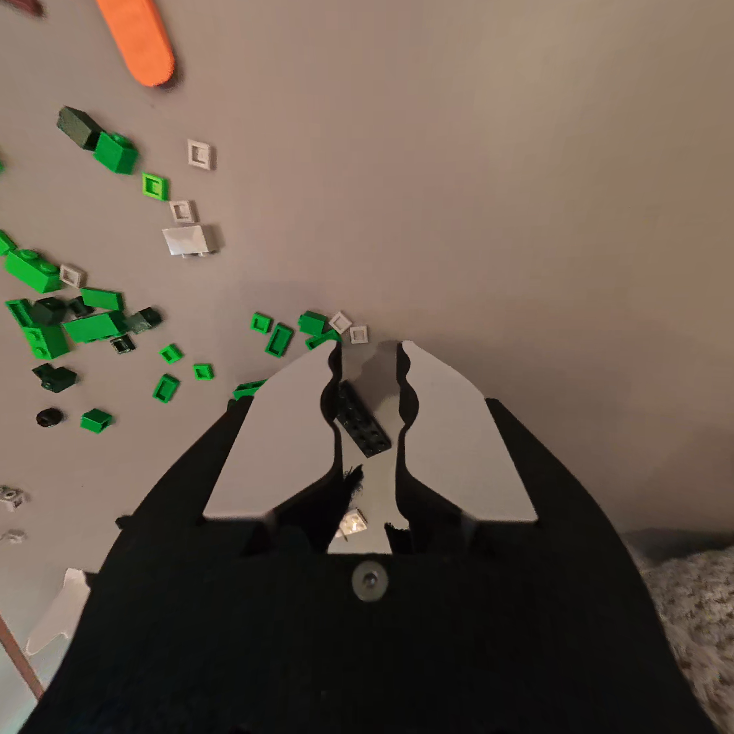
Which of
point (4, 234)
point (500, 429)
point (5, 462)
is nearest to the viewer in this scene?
point (500, 429)

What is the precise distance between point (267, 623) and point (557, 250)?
150 millimetres

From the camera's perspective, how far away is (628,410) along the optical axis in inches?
6.25

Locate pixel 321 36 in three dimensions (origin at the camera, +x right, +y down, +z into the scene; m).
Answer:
(-0.015, -0.108, 0.100)

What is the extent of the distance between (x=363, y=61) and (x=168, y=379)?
15.8 cm

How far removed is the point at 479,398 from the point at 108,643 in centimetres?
9.3

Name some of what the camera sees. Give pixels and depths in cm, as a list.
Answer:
- black studded plate [363, 423]: 16.4 cm
- grey table [516, 198]: 11.9 cm

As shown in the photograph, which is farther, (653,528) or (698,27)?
(653,528)

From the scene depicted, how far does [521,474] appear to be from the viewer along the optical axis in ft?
0.234

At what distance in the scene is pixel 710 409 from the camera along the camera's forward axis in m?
0.156

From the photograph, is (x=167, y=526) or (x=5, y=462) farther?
(x=5, y=462)

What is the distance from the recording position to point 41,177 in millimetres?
122

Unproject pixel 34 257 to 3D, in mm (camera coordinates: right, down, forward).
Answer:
(-143, -47, 132)

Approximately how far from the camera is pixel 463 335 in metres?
0.145

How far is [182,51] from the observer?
0.103 metres

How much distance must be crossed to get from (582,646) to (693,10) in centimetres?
17.1

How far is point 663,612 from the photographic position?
176mm

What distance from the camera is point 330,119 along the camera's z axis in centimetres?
11.0
